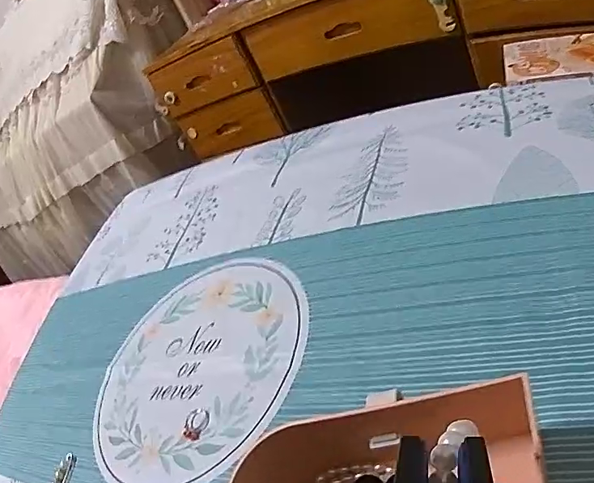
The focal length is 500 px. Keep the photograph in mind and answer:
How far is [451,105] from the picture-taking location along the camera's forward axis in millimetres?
460

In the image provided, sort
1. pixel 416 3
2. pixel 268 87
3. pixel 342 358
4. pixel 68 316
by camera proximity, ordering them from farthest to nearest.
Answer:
pixel 268 87 > pixel 416 3 > pixel 68 316 > pixel 342 358

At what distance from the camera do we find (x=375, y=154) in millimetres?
450

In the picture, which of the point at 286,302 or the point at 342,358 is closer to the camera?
the point at 342,358

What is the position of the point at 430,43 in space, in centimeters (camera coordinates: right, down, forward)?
(25.7, -43.3, 97.7)

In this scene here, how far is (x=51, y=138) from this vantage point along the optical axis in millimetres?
1516

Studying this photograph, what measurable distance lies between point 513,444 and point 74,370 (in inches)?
16.33

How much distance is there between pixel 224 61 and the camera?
1204 mm

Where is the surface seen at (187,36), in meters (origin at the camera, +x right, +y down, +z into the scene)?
(-0.361, -0.620, 1.392)

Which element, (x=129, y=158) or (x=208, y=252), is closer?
(x=208, y=252)

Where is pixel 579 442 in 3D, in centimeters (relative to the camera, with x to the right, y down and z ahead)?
(12.2, 8.8, 17.9)

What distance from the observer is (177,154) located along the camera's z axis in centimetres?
153.6

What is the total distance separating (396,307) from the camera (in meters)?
0.296

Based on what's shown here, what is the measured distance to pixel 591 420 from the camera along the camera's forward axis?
0.183m

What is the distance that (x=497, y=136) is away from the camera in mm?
387

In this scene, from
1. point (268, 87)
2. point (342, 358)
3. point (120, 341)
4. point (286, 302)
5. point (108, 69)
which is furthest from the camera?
point (108, 69)

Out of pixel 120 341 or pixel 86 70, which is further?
pixel 86 70

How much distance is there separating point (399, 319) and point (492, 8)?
82.8 centimetres

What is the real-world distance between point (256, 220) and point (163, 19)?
1.282m

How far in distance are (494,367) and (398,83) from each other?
0.954 meters

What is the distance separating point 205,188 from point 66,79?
1175 mm

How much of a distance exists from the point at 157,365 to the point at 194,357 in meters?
0.041

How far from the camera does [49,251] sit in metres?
1.946
